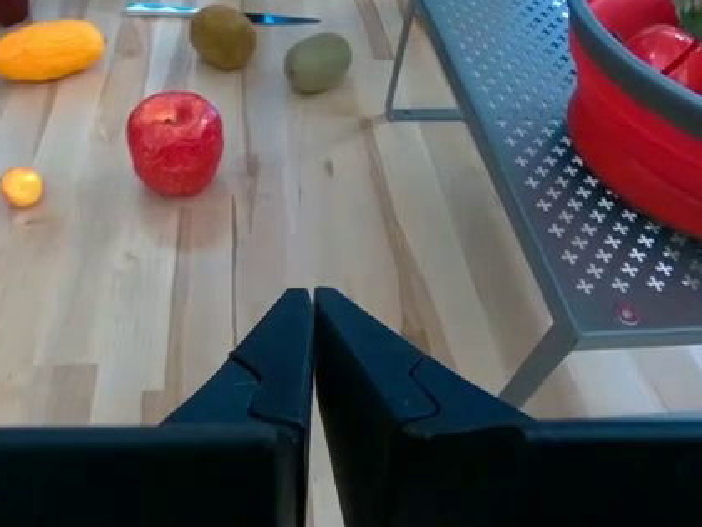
- Were the wrist camera rolled upside down about its lens axis, would the fruit at <52, 49> show up to the left or right of the red apple?
- Right.
- Suppose the frame gets spun around a half turn. Would the fruit at <52, 49> then be to the right or left of the red apple?
- Right.
- If you had to point to where the grey perforated rack at <644, 288> isn't, would you point right or left of centre?
- Left.
